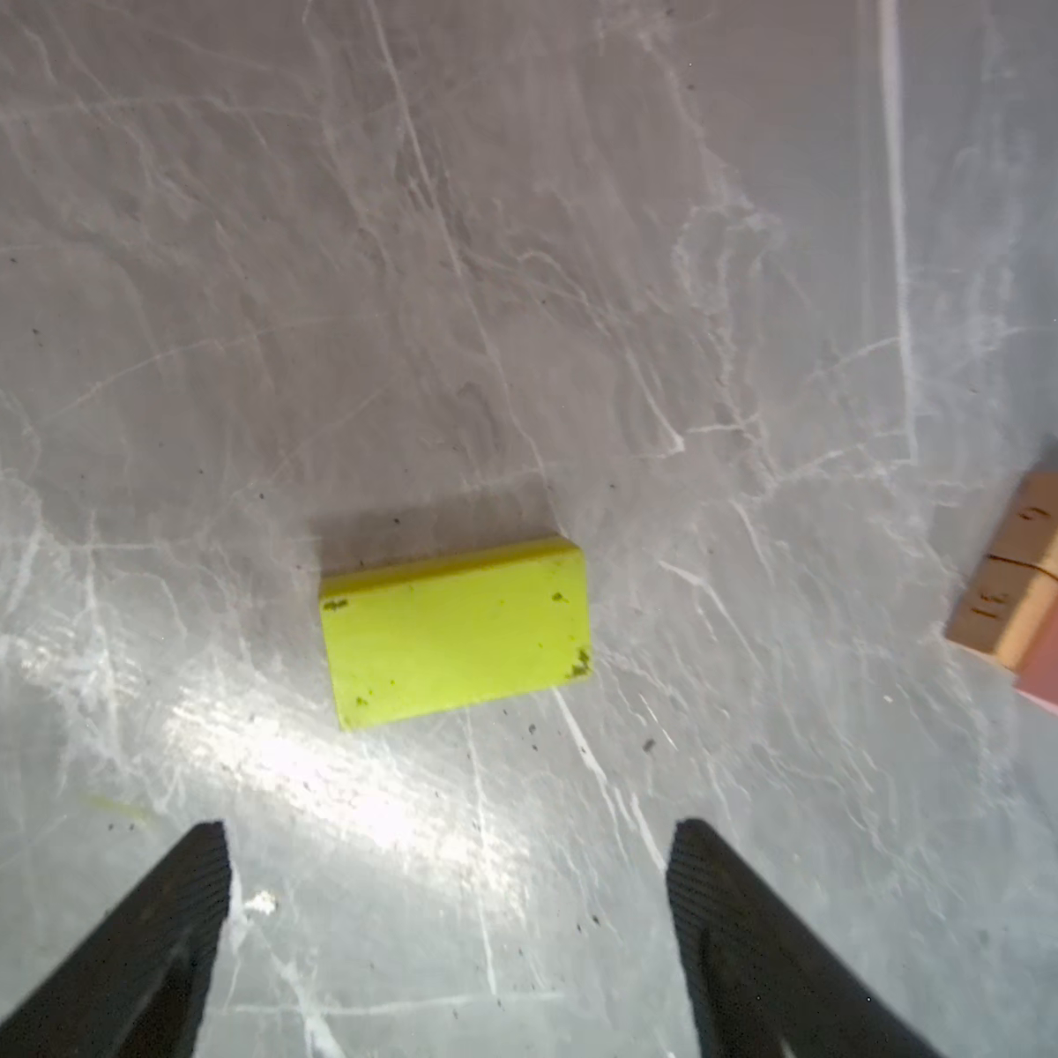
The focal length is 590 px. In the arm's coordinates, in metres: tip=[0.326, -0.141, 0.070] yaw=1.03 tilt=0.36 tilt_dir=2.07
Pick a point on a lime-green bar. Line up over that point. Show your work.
Lime-green bar: pixel (456, 633)
Spot straight below the gripper: (411, 726)
Error right in the image ≈ 0.010 m
Error up in the image ≈ 0.020 m
Image right, in the arm's axes = (cos(yaw), sin(yaw)) = (cos(1.03), sin(1.03)) = (0.515, 0.857)
Image up, in the arm's axes = (-sin(yaw), cos(yaw)) = (-0.857, 0.515)
Move = error right × image right + error up × image up = 0.010 × (0.515, 0.857) + 0.020 × (-0.857, 0.515) = (-0.012, 0.019) m
Goal = tip + move = (0.326, -0.141) + (-0.012, 0.019) = (0.314, -0.122) m
Distance to move = √((-0.012)² + 0.019²) = 0.022 m
Lined up before moving (within 0.02 m)? 0.022 ≥ 0.02, so no
